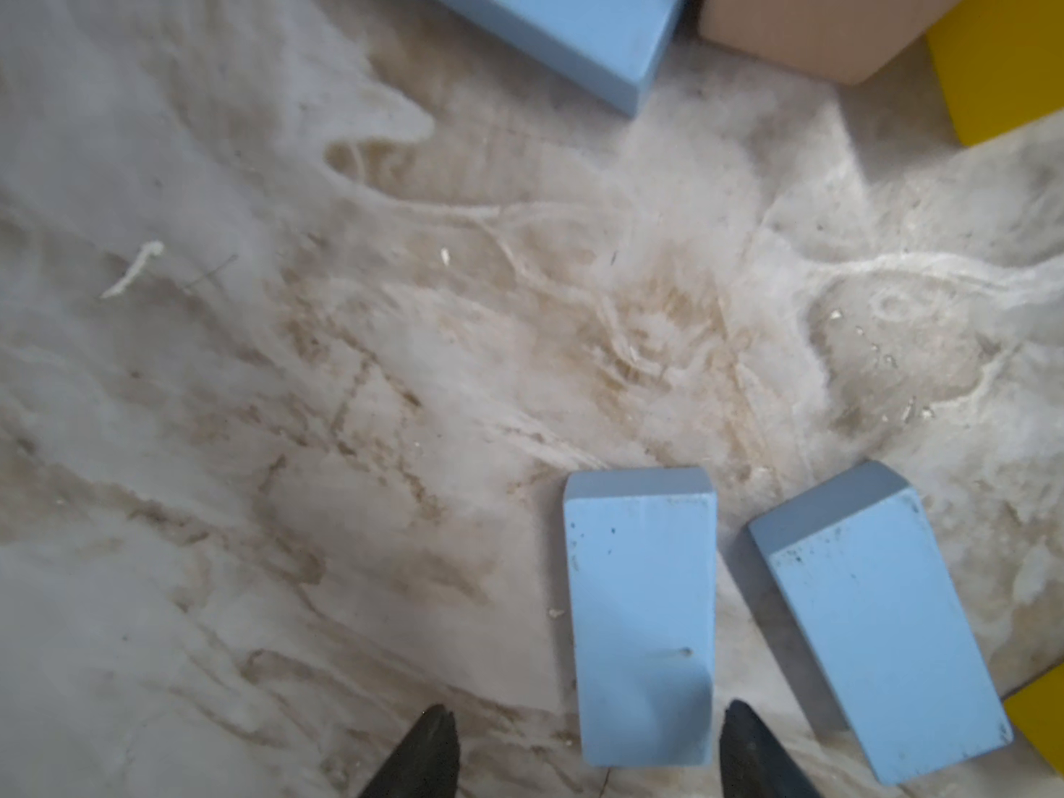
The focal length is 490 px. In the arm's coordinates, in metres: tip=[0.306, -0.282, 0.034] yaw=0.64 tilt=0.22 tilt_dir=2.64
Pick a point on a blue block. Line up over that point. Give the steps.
Blue block: at (640, 617)
Spot straight below the gripper: (595, 689)
Error right in the picture: about 0.010 m
Error up in the picture: about 0.016 m
Picture right, in the arm's axes = (cos(yaw), sin(yaw)) = (cos(0.64), sin(0.64)) = (0.802, 0.597)
Picture up, in the arm's axes = (-sin(yaw), cos(yaw)) = (-0.597, 0.802)
Move = error right * picture right + error up * picture up = 0.010 * (0.802, 0.597) + 0.016 * (-0.597, 0.802) = (-0.002, 0.019) m
New position = tip + move = (0.306, -0.282) + (-0.002, 0.019) = (0.304, -0.263) m
Length of the move = sqrt((-0.002)^2 + 0.019^2) = 0.019 m
Lined up to begin with (within 0.02 m)? 0.019 < 0.02, so yes
